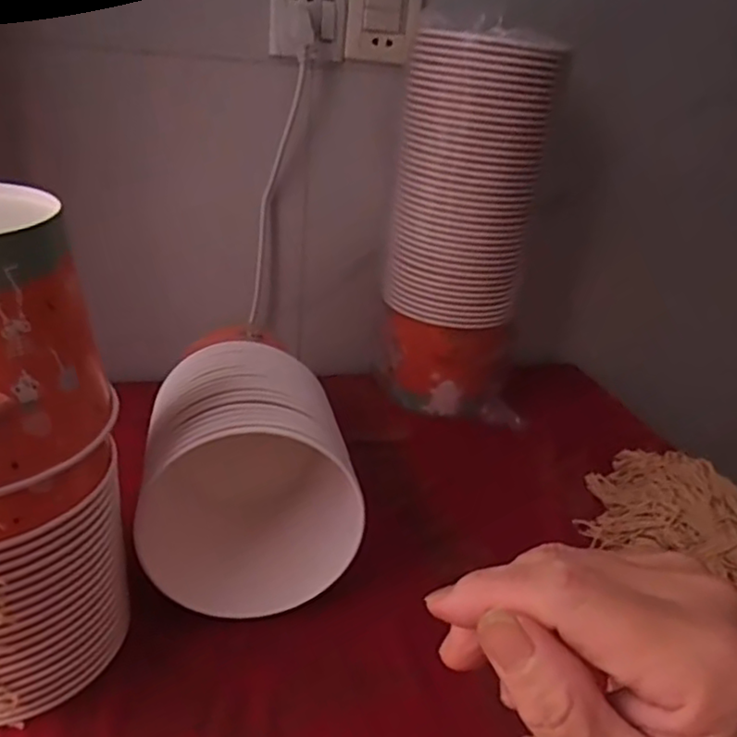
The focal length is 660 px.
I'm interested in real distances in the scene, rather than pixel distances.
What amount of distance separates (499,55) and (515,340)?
518 mm

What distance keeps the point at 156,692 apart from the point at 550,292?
0.738m

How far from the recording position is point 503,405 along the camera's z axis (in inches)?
32.13

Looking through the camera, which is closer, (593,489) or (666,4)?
(666,4)

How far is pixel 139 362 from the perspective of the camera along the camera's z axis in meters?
0.826

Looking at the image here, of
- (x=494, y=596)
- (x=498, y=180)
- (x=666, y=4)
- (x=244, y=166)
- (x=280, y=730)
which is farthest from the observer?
(x=244, y=166)

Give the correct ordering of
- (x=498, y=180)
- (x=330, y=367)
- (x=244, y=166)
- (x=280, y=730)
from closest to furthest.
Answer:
(x=280, y=730), (x=498, y=180), (x=244, y=166), (x=330, y=367)

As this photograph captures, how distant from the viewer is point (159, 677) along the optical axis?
1.518ft

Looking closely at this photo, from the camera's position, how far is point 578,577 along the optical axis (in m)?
0.184

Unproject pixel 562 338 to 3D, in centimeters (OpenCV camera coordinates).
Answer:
(29.1, -4.5, 98.5)

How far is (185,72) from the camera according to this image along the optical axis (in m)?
0.750

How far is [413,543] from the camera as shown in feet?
1.987

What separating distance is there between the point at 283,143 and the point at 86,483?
50.0 cm

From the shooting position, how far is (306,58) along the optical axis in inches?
28.76

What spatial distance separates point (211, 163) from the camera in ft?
2.578

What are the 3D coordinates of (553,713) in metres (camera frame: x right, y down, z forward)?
(0.049, 0.091, 0.174)

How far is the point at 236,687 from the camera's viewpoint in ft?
1.506

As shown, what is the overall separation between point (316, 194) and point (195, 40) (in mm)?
216

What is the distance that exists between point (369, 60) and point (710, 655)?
0.747 metres

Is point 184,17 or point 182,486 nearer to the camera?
point 182,486

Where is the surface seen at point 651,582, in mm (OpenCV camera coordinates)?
(82, 62, 191)

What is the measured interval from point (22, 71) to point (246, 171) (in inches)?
10.06

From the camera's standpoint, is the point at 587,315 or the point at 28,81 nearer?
the point at 28,81
